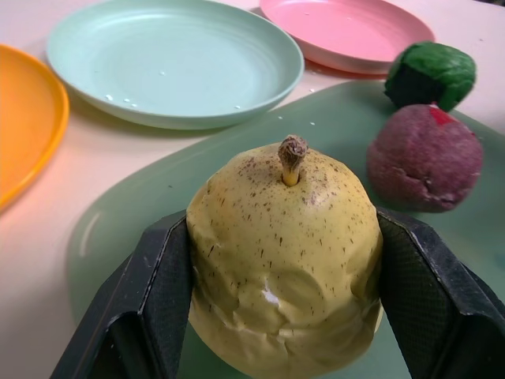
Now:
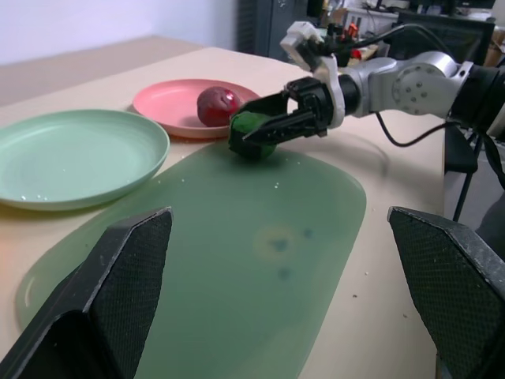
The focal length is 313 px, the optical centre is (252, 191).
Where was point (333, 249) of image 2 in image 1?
out of view
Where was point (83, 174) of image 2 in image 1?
[184, 84]
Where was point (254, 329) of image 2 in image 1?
out of view
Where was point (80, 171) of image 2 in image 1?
[182, 79]
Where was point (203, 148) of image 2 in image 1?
[341, 84]
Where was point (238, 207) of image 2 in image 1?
hidden
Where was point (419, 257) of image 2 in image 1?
on the gripper
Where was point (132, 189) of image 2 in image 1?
[244, 119]
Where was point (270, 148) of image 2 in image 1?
[447, 105]
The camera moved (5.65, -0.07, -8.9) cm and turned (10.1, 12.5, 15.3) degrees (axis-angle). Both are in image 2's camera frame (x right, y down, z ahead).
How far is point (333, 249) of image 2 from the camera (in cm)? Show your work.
Same point in image 1: out of view, so can't triangulate
Depth by eye ≈ 26.9 cm
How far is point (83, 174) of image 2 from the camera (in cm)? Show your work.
Same point in image 1: (184, 84)
Lens distortion: small
Corrected for the turn = (184, 84) rotated by (-10.1, -12.5, -15.3) degrees = (92, 168)
Shift in x = 92 − 83 = 9 px, too small to triangulate
Depth by eye ≈ 32.2 cm
